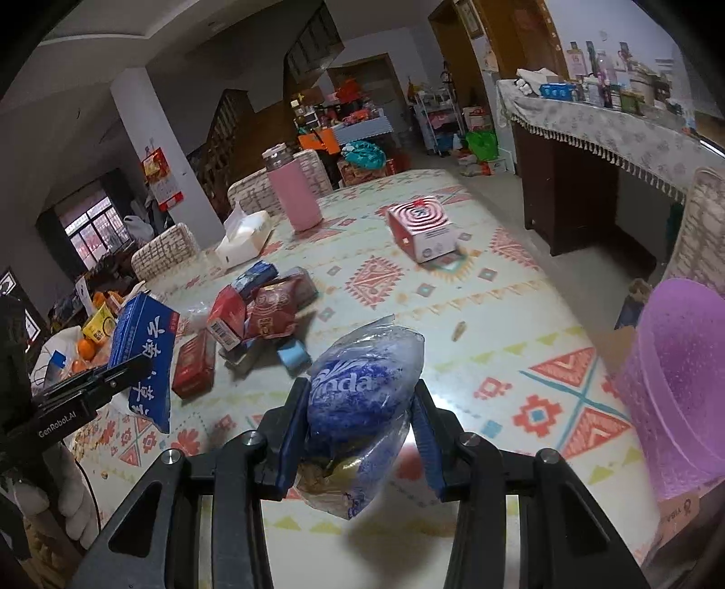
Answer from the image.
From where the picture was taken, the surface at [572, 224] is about 45 inches away.
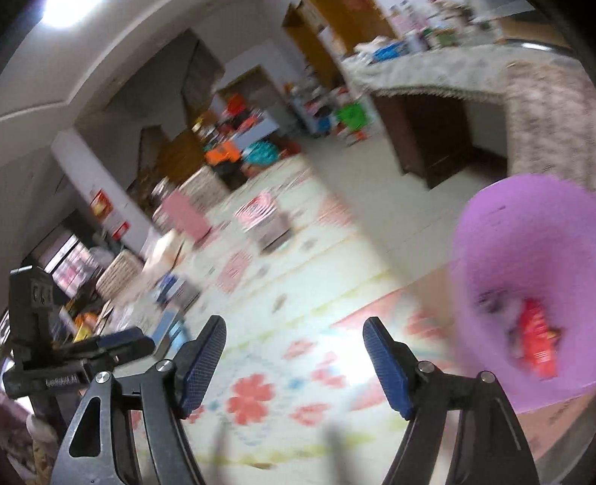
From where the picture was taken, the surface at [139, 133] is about 142 inches away.
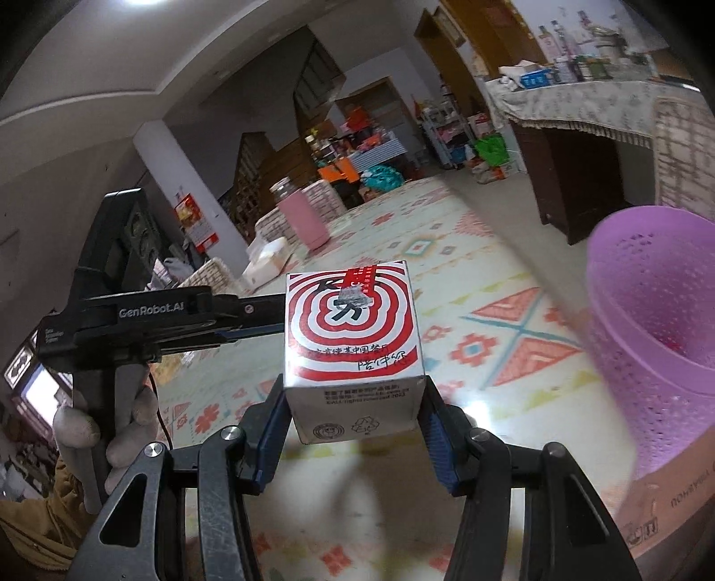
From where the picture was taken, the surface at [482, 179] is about 99 inches away.
